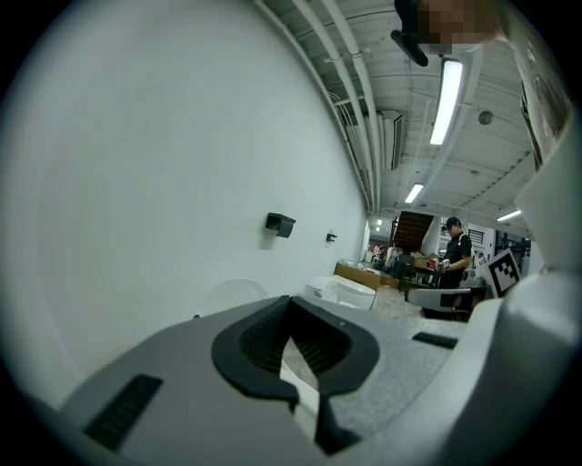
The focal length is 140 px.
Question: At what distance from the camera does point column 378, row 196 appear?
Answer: Around 324.3 centimeters.

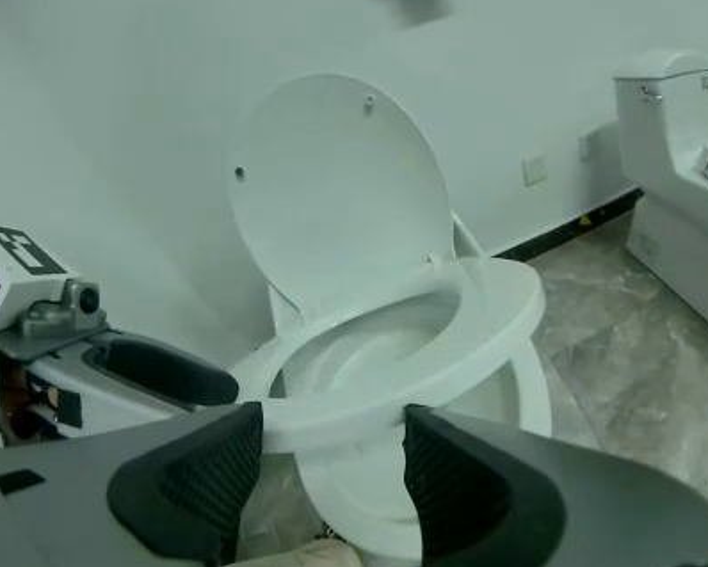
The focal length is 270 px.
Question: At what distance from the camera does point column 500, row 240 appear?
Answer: Around 87.7 centimeters.

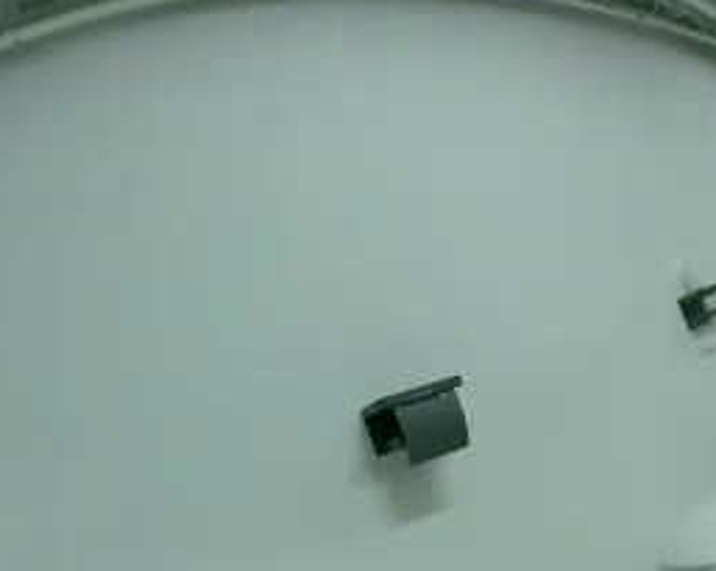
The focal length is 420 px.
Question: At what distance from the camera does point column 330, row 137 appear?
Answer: Around 113.9 centimeters.

